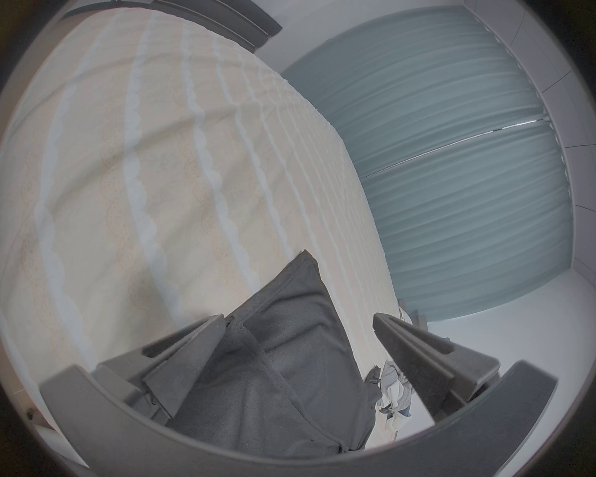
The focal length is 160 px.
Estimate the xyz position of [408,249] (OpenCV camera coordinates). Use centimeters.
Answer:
(106.6, 10.0, 136.5)

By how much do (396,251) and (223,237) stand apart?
165.3 cm

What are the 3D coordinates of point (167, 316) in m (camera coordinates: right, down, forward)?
(-0.097, 0.058, 0.093)

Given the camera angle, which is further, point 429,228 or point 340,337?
point 429,228

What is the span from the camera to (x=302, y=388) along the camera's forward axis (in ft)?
0.533

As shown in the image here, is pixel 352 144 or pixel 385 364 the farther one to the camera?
pixel 352 144

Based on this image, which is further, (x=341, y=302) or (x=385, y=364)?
(x=385, y=364)

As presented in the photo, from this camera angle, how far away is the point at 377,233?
1.156 m

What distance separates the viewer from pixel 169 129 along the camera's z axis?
0.117m

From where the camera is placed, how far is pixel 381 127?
1.188 m

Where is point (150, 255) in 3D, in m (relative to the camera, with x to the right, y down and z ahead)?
(-0.110, 0.012, 0.095)

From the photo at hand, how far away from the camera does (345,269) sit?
38.4cm

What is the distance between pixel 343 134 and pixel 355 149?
0.648ft

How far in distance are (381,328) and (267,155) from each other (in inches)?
10.65

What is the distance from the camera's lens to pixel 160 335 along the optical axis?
0.084m

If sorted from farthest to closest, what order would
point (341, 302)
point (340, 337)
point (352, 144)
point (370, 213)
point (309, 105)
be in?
point (352, 144), point (370, 213), point (309, 105), point (341, 302), point (340, 337)

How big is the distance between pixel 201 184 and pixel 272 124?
242 millimetres

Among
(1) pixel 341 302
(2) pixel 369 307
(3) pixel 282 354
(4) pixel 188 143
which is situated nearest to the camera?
(4) pixel 188 143

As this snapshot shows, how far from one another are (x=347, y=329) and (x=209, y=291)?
300 mm

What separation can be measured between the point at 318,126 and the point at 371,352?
0.898 metres

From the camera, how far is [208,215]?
0.144 meters

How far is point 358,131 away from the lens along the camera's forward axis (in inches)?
51.03

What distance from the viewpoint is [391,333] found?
0.219ft
